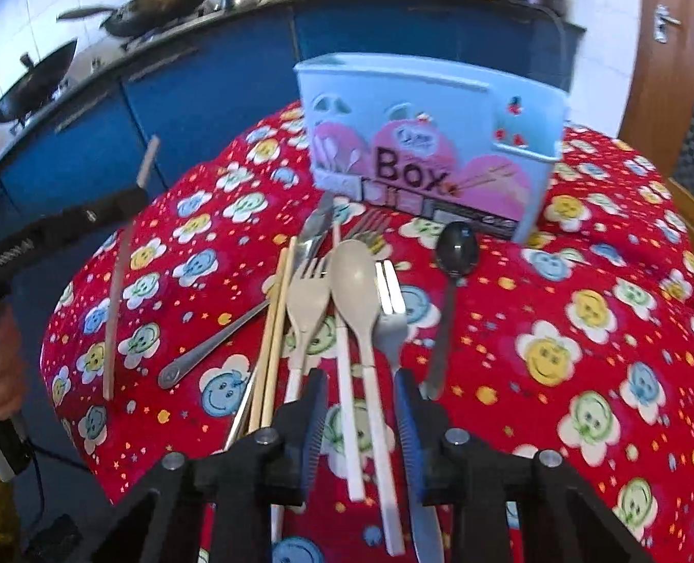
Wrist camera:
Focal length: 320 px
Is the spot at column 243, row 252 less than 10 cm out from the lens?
No
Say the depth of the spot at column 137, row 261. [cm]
24.3
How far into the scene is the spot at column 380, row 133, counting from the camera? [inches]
7.6
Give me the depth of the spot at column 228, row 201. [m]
0.277
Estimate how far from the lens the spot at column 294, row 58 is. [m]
0.563
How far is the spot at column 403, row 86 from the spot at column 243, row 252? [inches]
6.3
